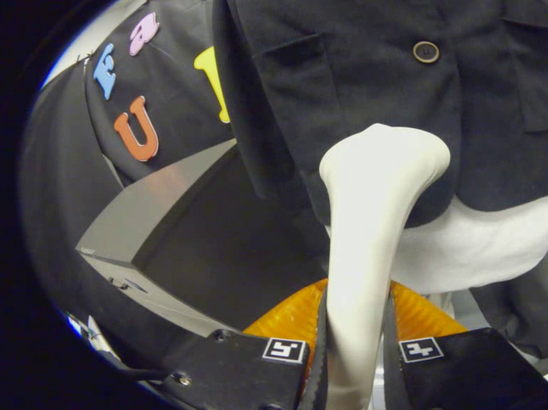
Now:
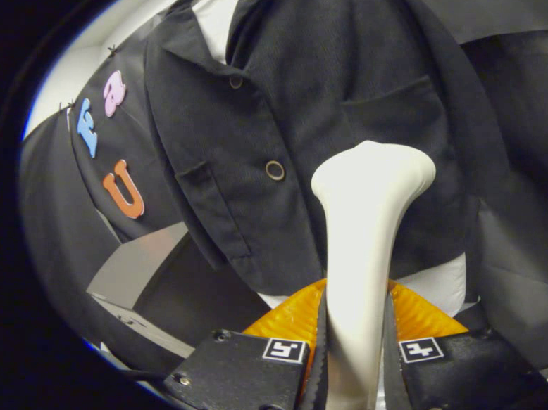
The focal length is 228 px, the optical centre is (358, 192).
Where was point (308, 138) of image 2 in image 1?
[466, 33]
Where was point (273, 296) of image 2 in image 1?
hidden
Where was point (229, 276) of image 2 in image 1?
[270, 209]
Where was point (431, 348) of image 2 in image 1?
on the gripper
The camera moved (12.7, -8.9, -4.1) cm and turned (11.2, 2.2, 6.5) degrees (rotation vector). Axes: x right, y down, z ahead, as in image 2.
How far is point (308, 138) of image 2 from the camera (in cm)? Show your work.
Same point in image 1: (466, 33)
Lens distortion: too large to triangulate
Estimated depth ≈ 21.7 cm
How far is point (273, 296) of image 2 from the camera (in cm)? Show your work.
Same point in image 1: hidden, so can't triangulate
Estimated depth ≈ 30.2 cm
